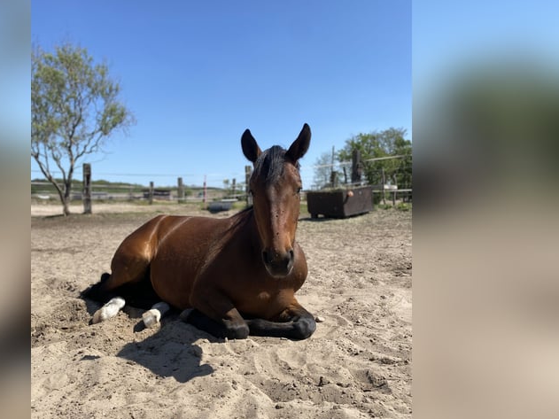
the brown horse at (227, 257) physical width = 70 cm
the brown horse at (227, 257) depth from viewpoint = 243 cm
